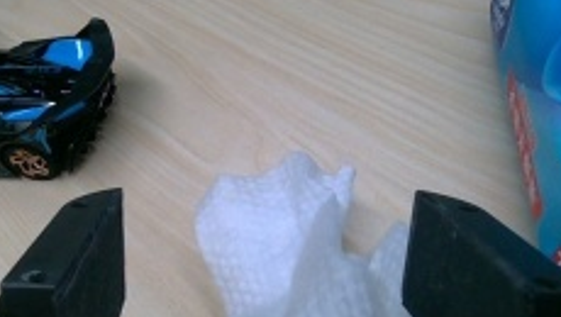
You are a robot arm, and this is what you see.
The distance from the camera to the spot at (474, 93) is 223 mm.
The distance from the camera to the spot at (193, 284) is 175 mm.
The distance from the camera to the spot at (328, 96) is 231 mm.
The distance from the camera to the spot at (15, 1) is 320 mm.
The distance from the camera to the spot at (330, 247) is 139 mm.
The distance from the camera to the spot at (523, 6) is 189 mm.
